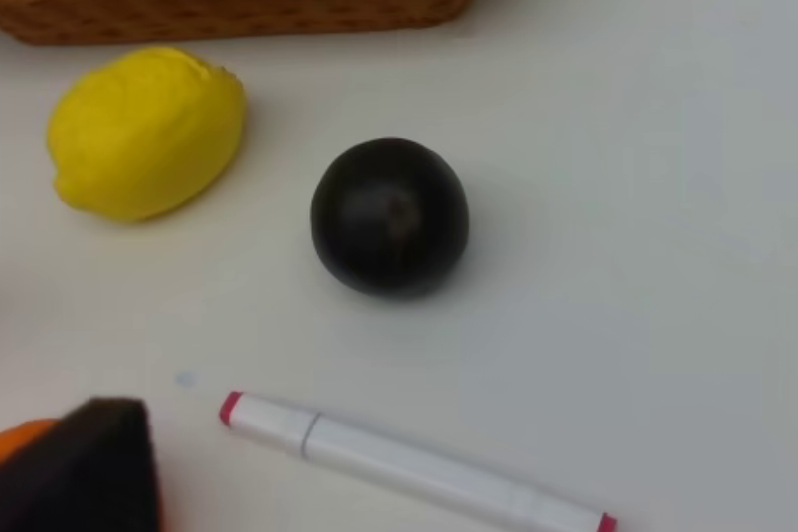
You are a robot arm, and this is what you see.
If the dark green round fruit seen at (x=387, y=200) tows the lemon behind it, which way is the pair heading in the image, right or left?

right

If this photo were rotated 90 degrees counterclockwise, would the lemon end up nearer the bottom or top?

bottom

